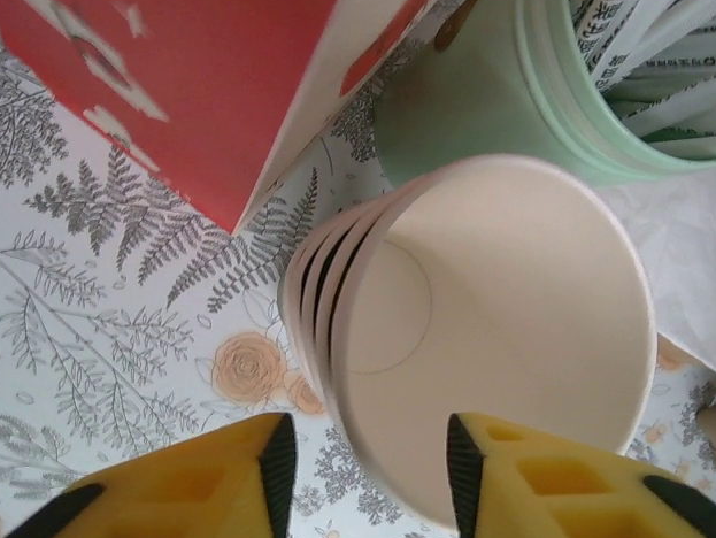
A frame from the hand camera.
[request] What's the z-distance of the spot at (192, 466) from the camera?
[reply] About 7.2cm.
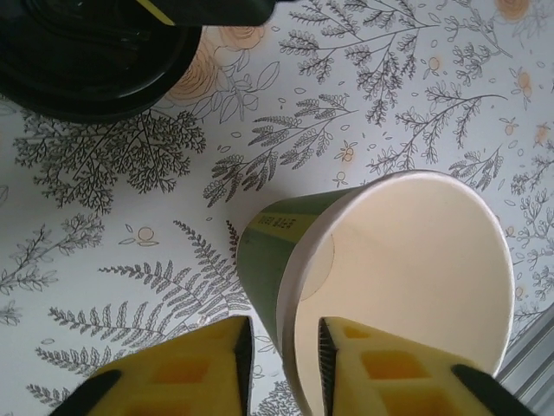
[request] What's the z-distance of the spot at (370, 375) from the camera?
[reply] About 6.6cm.
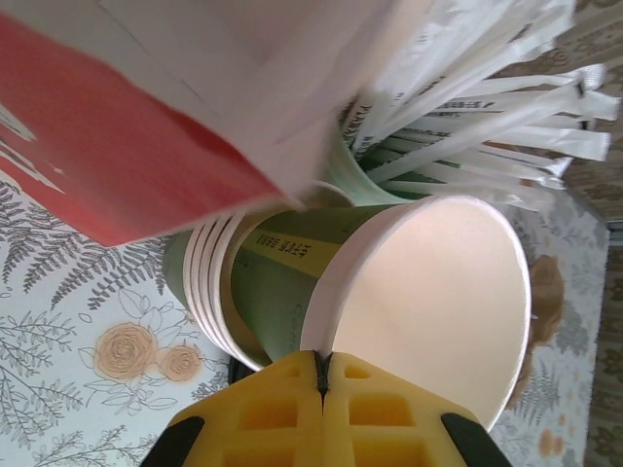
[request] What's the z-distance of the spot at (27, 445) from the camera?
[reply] About 23.6cm.
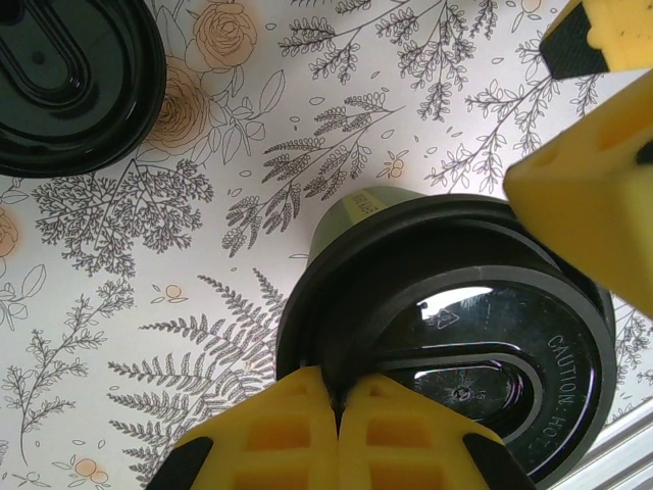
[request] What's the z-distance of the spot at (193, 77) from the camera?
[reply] About 17.7cm.
